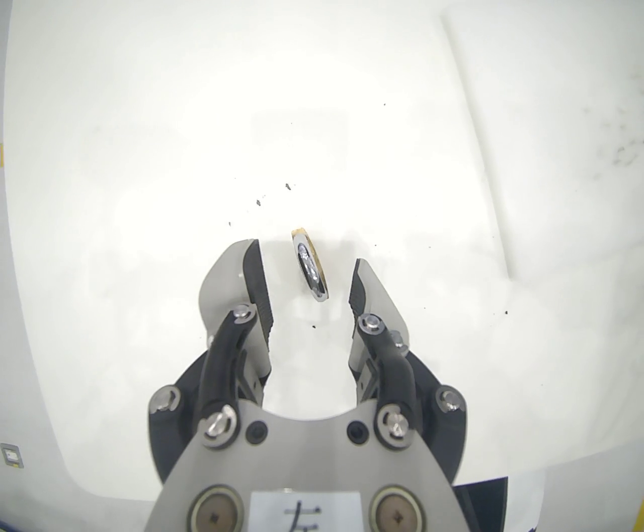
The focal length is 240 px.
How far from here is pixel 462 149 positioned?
0.160 m

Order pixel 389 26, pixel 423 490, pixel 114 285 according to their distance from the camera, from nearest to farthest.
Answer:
pixel 423 490, pixel 389 26, pixel 114 285

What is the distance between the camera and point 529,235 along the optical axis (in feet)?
0.547

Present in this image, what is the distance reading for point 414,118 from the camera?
0.518 ft

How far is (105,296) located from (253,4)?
23.3 centimetres

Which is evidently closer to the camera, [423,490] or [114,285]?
[423,490]

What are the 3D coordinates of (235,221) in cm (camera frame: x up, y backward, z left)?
(3.1, -16.7, 5.4)

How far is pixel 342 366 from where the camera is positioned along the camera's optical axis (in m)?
0.180

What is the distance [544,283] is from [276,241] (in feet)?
0.661

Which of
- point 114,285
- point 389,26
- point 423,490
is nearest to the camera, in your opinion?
point 423,490

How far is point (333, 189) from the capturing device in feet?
0.539

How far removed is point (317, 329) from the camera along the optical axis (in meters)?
0.177

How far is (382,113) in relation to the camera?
15.8cm

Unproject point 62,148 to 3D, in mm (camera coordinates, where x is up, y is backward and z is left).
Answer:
(86, -161, 184)

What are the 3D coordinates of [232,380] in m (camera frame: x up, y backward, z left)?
(-0.032, -0.066, 0.022)

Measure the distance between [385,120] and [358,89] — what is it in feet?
0.088

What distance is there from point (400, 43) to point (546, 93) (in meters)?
0.112

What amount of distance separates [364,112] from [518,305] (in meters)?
0.179

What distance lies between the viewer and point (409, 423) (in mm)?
58

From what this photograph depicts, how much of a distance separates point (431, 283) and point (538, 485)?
9.18 inches

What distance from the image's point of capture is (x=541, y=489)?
0.649ft

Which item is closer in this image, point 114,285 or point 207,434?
point 207,434

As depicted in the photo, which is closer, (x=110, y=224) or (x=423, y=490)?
(x=423, y=490)
